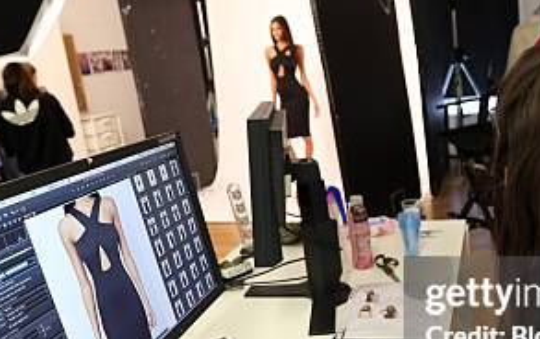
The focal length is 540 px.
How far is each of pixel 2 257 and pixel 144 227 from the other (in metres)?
0.29

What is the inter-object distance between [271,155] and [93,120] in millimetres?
4472

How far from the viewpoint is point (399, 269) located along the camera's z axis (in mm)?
1437

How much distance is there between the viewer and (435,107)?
4567 mm

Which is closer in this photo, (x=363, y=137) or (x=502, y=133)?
(x=502, y=133)

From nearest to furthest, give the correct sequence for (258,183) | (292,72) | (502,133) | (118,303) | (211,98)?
1. (502,133)
2. (118,303)
3. (258,183)
4. (292,72)
5. (211,98)

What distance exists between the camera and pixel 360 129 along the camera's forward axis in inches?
109

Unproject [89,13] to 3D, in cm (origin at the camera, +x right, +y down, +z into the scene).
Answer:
(-187, -161, 585)

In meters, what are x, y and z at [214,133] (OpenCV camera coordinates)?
(-0.58, -0.38, 5.84)

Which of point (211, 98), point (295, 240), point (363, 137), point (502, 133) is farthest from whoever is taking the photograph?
point (211, 98)

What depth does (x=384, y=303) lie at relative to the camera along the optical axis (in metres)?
1.24

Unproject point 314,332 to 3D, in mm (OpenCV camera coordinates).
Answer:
(100, 363, 1180)

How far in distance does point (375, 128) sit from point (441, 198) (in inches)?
67.1

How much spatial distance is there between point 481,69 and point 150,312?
533 centimetres

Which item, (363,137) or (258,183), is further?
(363,137)

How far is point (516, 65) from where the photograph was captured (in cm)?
62

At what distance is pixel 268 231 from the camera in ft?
4.28

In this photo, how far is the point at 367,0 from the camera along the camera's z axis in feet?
9.82

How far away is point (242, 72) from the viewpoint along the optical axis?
4436 mm

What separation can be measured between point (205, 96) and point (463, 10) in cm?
278

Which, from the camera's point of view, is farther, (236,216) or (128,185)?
(236,216)

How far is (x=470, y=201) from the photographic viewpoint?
3351 millimetres

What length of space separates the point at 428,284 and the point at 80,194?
867 millimetres
